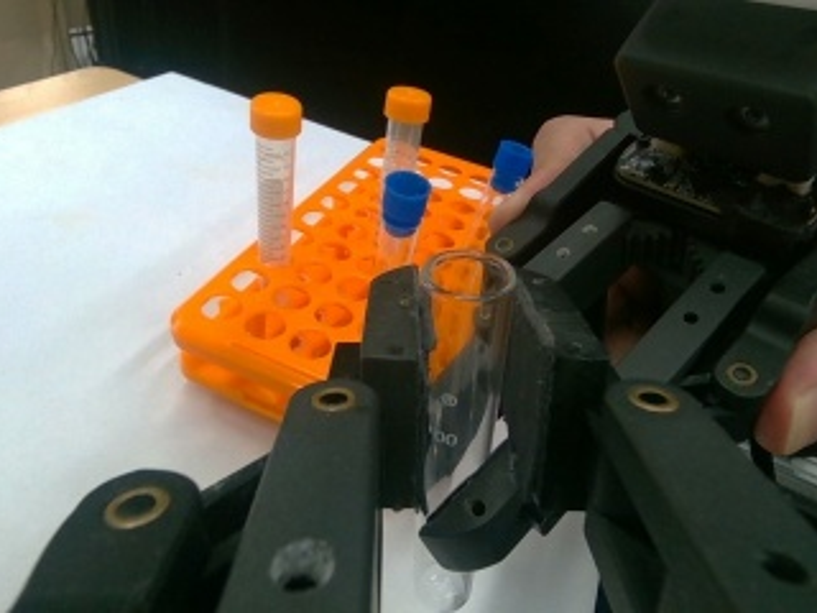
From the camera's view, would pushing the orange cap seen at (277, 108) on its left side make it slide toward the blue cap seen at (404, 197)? yes
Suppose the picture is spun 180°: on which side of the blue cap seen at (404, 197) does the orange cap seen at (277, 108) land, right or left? right
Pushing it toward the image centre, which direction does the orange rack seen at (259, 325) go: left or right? right
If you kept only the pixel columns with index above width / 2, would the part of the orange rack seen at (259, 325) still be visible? no
